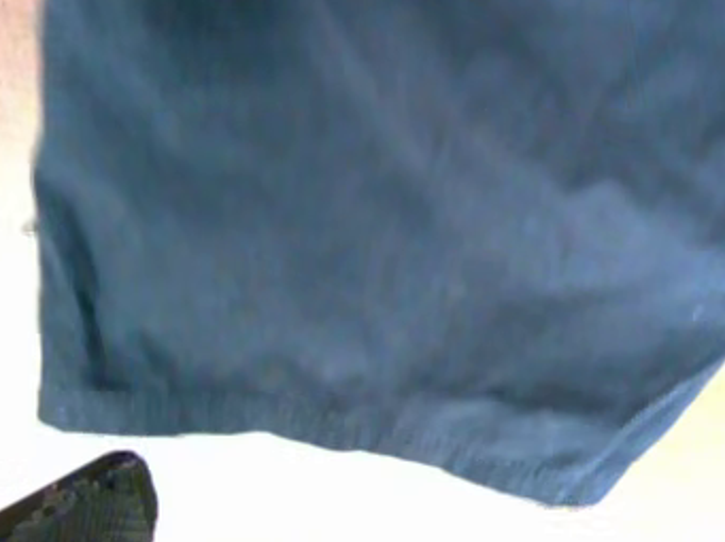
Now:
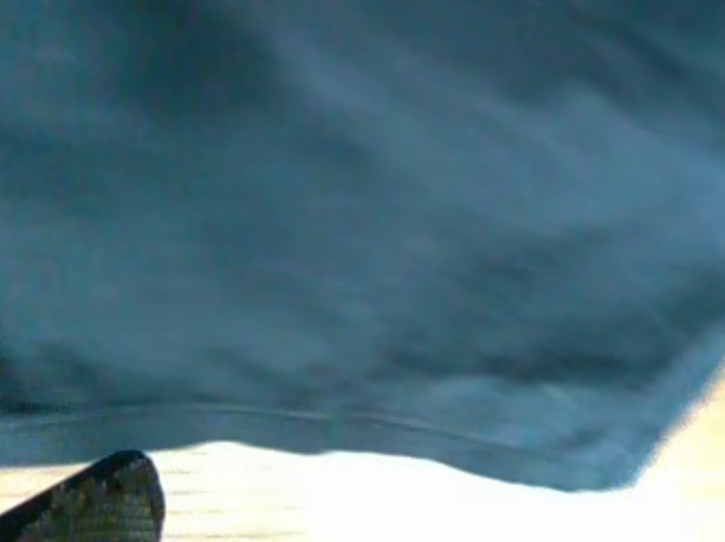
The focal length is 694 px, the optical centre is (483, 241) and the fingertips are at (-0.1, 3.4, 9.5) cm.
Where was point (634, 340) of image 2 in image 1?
[615, 384]
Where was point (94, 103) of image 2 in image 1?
[220, 135]
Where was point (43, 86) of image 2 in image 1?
[186, 117]
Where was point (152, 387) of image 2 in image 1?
[217, 379]
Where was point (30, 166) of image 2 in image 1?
[156, 178]
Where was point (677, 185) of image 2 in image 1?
[664, 264]
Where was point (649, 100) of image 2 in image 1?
[650, 197]
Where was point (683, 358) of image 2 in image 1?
[652, 403]
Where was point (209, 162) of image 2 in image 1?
[301, 197]
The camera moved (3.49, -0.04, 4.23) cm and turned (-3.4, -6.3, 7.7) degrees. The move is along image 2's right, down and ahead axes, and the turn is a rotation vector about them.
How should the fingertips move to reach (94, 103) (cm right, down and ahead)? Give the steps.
Match in image 1: (220, 135)
Lens distortion: small
Without the rotation = (220, 135) rotated by (3.4, 6.3, -7.7) degrees = (288, 127)
Shift in x = 288 - 94 = 194 px
Pixels from centre = 288 - 483 = -195 px
Depth = (focal length × move right - pixels from centre × move ahead) / shift = (694 × 3.49 - (-195) × 4.23) / 194 = (2422.06 - (-824.85)) / 194 = 3246.91 / 194 = 16.7 cm
Right of the camera ≈ -9.5 cm
Down from the camera ≈ -3.4 cm
From the fingertips = (right, down, depth) - fingertips = (-9.5, -3.4, 16.7) - (-0.1, 3.4, 9.5) = (-9.4, -6.8, 7.2) cm
Is that point where the fingertips would close? no
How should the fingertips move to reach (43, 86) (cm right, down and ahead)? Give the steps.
Match in image 1: (186, 117)
Lens distortion: small
Without the rotation = (186, 117) rotated by (3.4, 6.3, -7.7) degrees = (254, 115)
Shift in x = 254 - 43 = 211 px
Pixels from centre = 254 - 483 = -229 px
Depth = (focal length × move right - pixels from centre × move ahead) / shift = (694 × 3.49 - (-229) × 4.23) / 211 = (2422.06 - (-968.67)) / 211 = 3390.73 / 211 = 16.1 cm
Right of the camera ≈ -10.4 cm
Down from the camera ≈ -3.7 cm
From the fingertips = (right, down, depth) - fingertips = (-10.4, -3.7, 16.1) - (-0.1, 3.4, 9.5) = (-10.3, -7.1, 6.6) cm
Is that point where the fingertips would close? no
